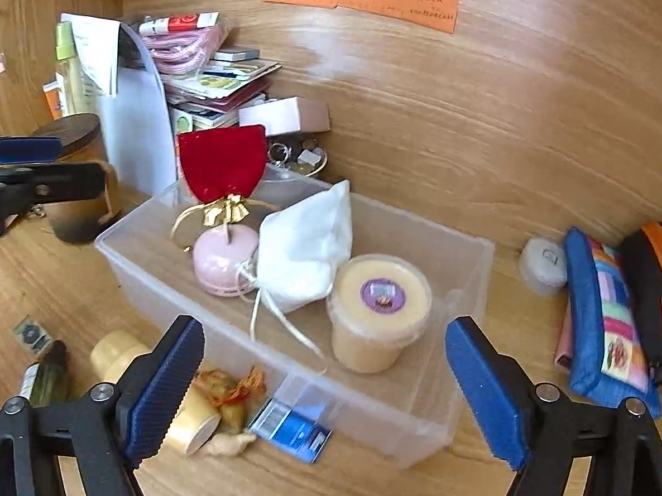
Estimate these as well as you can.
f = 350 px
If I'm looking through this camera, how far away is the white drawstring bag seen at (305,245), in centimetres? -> 23.8 cm
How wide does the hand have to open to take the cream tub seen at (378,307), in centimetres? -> 6.2 cm
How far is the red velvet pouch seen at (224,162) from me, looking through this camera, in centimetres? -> 28.2 cm
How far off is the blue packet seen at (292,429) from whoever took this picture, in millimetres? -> 195 mm
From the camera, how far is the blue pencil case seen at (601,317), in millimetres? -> 210 mm
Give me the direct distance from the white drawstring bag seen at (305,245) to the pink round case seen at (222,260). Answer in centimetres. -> 7.1 cm
